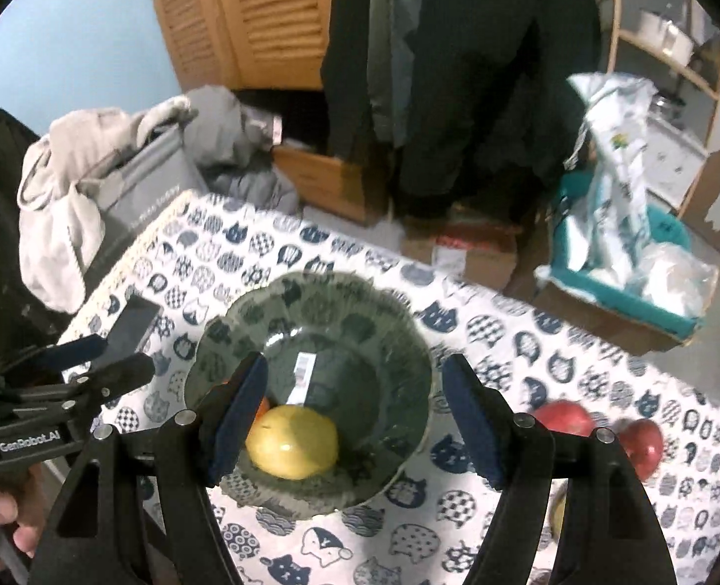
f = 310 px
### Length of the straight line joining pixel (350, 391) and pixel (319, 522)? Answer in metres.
I get 0.139m.

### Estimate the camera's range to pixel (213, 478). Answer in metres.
It's about 0.063m away.

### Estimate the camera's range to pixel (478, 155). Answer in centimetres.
Looks like 50.4cm.

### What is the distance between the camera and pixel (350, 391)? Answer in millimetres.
The depth is 299mm.

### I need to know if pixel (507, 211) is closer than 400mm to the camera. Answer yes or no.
No.

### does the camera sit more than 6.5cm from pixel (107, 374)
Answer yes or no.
Yes.

